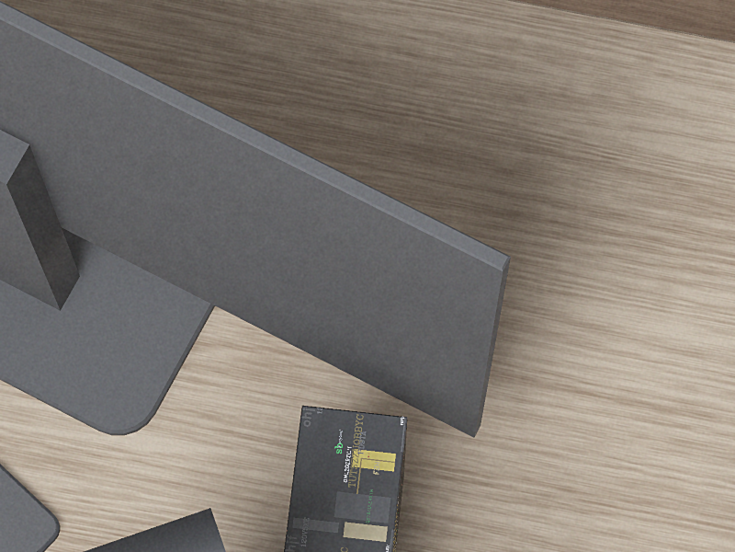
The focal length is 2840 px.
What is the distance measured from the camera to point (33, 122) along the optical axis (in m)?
1.465

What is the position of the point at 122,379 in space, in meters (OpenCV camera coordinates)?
(-0.151, 0.064, 1.751)

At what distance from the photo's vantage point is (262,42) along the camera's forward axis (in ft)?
5.967

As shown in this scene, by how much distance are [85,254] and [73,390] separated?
8.7cm

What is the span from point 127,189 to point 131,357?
0.899 feet

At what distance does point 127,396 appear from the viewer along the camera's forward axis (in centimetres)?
174.9

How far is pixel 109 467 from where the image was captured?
68.79 inches

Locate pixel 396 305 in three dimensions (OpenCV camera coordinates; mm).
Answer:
(15, 15, 1439)

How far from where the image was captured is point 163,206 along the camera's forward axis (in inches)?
58.78

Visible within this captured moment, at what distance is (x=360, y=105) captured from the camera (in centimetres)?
180.8

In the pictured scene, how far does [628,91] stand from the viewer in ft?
5.938

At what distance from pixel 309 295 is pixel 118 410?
27.2cm

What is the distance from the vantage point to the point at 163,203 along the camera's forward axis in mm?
1486

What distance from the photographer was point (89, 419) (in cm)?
174.5

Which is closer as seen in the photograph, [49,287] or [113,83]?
[113,83]

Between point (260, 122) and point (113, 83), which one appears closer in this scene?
point (113, 83)

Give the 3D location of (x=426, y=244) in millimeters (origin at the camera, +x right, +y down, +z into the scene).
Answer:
(27, -15, 1302)

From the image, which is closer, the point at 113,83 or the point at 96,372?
the point at 113,83

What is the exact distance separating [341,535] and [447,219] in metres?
0.295

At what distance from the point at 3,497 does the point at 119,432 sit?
0.081m

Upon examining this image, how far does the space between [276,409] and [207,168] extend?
405 mm
